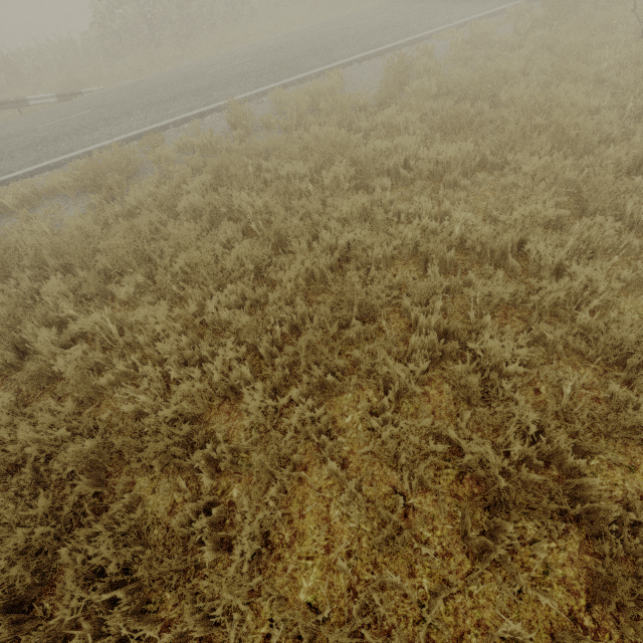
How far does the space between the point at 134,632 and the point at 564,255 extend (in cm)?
499

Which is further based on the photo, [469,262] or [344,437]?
[469,262]

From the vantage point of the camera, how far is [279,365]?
11.2 ft

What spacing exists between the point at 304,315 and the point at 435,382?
5.14 feet

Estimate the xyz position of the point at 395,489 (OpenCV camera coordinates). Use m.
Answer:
(0.60, 1.36, 2.61)

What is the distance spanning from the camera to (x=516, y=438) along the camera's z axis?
99.0 inches

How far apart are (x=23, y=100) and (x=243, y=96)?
10712mm

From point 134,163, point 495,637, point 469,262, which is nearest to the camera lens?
point 495,637

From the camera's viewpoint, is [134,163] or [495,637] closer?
[495,637]

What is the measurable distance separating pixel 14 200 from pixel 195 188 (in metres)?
4.29

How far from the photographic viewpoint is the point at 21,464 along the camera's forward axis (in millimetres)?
3322

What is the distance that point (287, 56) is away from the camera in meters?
11.0

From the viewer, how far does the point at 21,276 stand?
477 centimetres

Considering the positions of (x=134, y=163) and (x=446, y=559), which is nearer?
(x=446, y=559)

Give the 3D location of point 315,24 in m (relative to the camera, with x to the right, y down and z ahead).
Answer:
(-0.25, -13.30, 14.40)

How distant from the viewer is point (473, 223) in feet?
13.4

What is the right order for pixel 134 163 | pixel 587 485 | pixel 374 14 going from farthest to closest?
1. pixel 374 14
2. pixel 134 163
3. pixel 587 485

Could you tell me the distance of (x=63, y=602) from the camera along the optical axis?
2256mm

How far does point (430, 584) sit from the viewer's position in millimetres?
2207

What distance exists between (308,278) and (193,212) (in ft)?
9.63

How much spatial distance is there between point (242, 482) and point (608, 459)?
2.96 metres

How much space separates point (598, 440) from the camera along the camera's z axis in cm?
258

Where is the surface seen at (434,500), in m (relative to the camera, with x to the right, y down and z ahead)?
(0.88, 1.40, 2.51)
